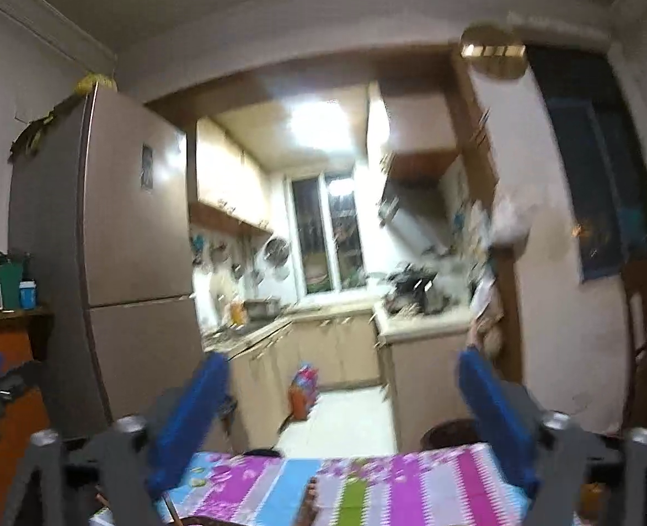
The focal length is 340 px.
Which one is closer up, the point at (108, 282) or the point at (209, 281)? The point at (108, 282).
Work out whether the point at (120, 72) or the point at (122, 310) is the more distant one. The point at (120, 72).
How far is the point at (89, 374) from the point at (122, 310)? About 22cm.
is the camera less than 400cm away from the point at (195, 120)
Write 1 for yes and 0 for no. 1
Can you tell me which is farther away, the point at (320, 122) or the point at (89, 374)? The point at (320, 122).
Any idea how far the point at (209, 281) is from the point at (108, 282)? About 190cm.
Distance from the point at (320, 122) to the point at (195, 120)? About 117cm.
